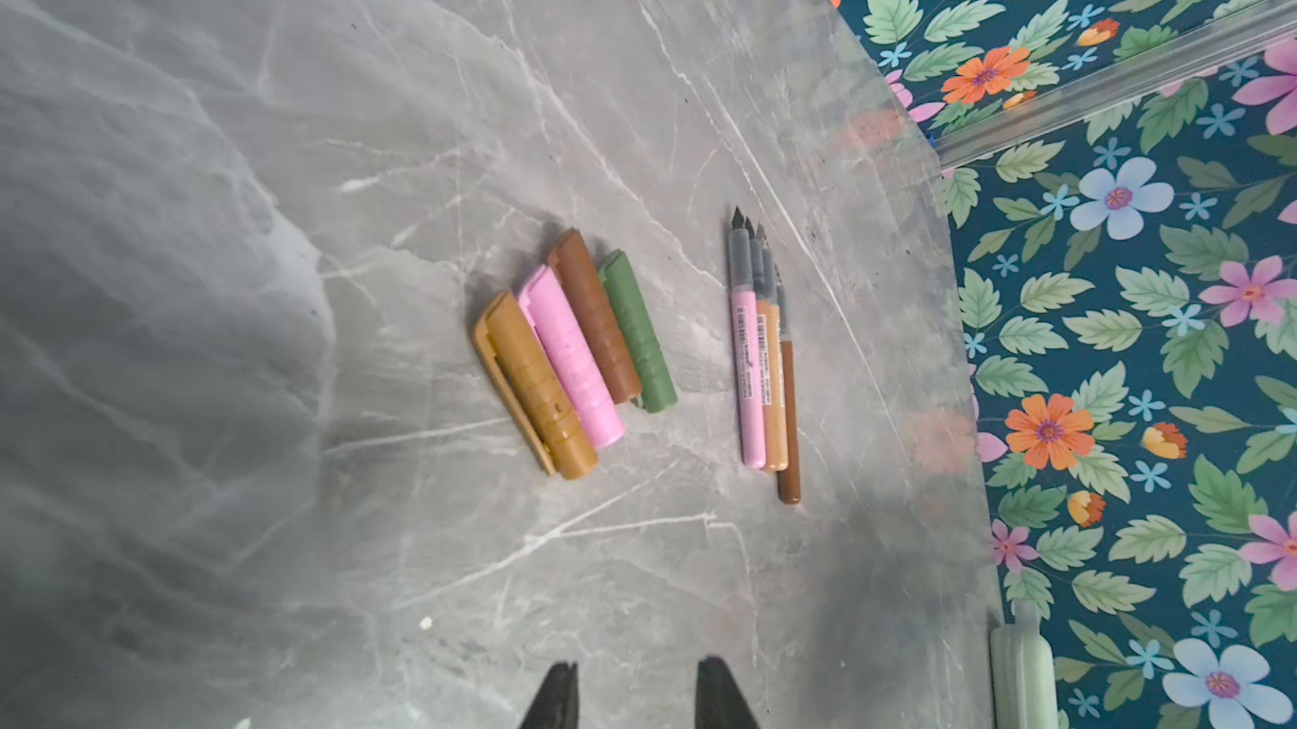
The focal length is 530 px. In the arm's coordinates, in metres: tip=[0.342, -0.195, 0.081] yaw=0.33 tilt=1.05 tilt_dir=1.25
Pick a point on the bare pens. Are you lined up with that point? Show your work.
Bare pens: pixel (764, 367)
Where the gripper would land if lowered straight down: (443, 654)
Offset right in the picture ≈ 0.148 m
Offset up in the picture ≈ 0.107 m
Picture right, in the arm's axes = (cos(yaw), sin(yaw)) = (cos(0.33), sin(0.33)) = (0.946, 0.324)
Picture up, in the arm's axes = (-sin(yaw), cos(yaw)) = (-0.324, 0.946)
Move = offset right × picture right + offset up × picture up = 0.148 × (0.946, 0.324) + 0.107 × (-0.324, 0.946) = (0.105, 0.149) m
New position = tip + move = (0.342, -0.195) + (0.105, 0.149) = (0.447, -0.046) m
Length of the move = √(0.105² + 0.149²) = 0.182 m
Lined up (within 0.02 m)? 0.182 ≥ 0.02, so no
